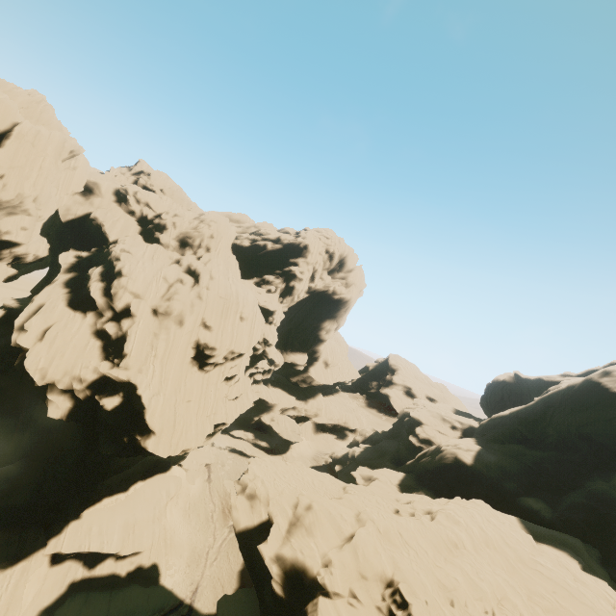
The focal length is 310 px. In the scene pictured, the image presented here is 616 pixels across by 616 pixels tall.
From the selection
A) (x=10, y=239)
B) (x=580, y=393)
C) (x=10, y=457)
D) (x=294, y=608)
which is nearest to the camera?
(x=294, y=608)

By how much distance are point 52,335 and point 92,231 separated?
20.8 m

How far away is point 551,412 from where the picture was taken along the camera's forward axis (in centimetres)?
4334

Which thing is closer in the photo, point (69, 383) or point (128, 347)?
point (69, 383)

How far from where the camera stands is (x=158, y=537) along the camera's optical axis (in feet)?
127

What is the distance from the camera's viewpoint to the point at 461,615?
1966 cm

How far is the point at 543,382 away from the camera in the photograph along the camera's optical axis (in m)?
57.3

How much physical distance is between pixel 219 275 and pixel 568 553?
155 feet

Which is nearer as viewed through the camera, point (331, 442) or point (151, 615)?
point (151, 615)

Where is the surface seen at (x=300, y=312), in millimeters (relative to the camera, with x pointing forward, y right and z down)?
(68312, -1601, 961)

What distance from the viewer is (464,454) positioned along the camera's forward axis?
41.3 metres

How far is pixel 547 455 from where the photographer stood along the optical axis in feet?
131

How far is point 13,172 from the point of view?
30.3 meters

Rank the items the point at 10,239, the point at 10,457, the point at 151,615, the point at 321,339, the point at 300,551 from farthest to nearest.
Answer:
the point at 321,339, the point at 10,239, the point at 151,615, the point at 10,457, the point at 300,551

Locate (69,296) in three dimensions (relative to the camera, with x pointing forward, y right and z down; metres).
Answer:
(36.78, -28.45, -1.32)

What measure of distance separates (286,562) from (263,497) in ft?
28.3

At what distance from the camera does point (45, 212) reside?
125ft

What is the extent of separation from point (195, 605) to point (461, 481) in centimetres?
3503

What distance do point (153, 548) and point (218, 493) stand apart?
1358 cm

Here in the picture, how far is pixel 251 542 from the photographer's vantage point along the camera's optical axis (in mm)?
26812

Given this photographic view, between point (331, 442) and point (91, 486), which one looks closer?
point (91, 486)

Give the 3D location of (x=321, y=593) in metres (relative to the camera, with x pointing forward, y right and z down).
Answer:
(20.05, 0.91, 18.57)

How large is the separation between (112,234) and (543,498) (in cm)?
6546
